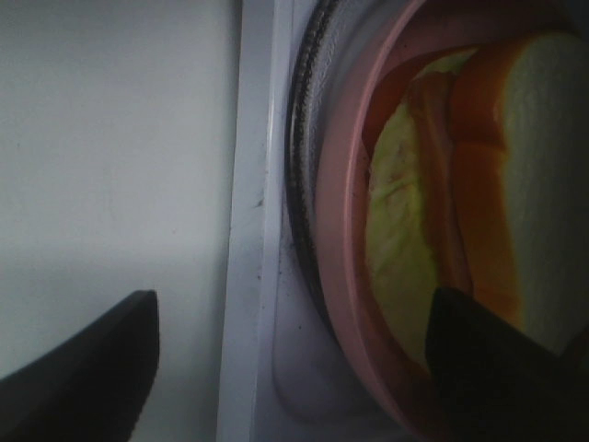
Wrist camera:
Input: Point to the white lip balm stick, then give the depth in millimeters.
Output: I'd need a view that shows the white lip balm stick, and this one doesn't.
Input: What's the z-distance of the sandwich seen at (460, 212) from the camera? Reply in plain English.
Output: Roughly 182 mm.
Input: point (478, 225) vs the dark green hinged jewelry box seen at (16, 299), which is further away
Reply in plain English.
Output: I can't find the dark green hinged jewelry box in this picture.
